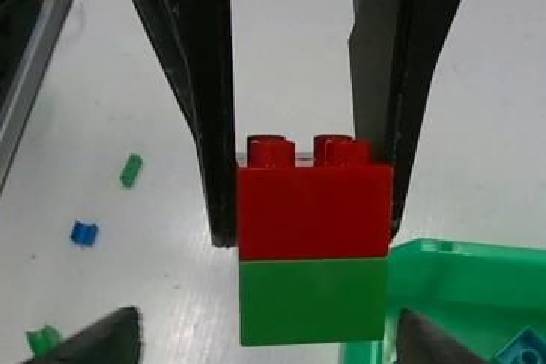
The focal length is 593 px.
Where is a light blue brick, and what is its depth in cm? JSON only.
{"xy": [528, 357], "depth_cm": 38.2}
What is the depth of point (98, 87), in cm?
51.4
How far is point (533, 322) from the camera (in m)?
0.405
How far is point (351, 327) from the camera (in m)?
0.129
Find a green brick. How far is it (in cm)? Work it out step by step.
Location: (312, 301)
Opposite edges: (240, 304), (386, 299)
Span in pixels = sqrt((386 - 240)^2 + (304 - 299)^2) = 146 px
Real span ≈ 3.2 cm
Distance from the camera = focal length * real span / span in pixels = 593 * 3.2 / 146 = 13.0 cm
